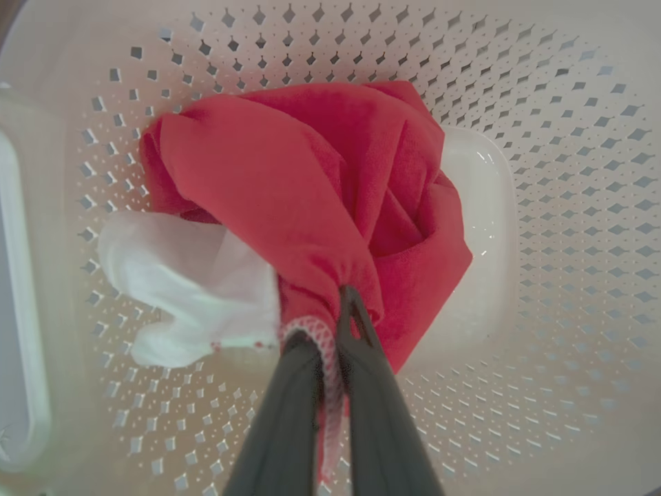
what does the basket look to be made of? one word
Plastic
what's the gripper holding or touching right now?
Red cloth
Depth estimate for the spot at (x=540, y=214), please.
Somewhere near 7.6 inches.
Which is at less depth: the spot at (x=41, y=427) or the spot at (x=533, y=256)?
The spot at (x=41, y=427) is closer to the camera.
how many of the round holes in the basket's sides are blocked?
The holes in the basket's sides are diamond-shaped, not round.
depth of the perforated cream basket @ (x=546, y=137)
About 7.1 inches from the camera.
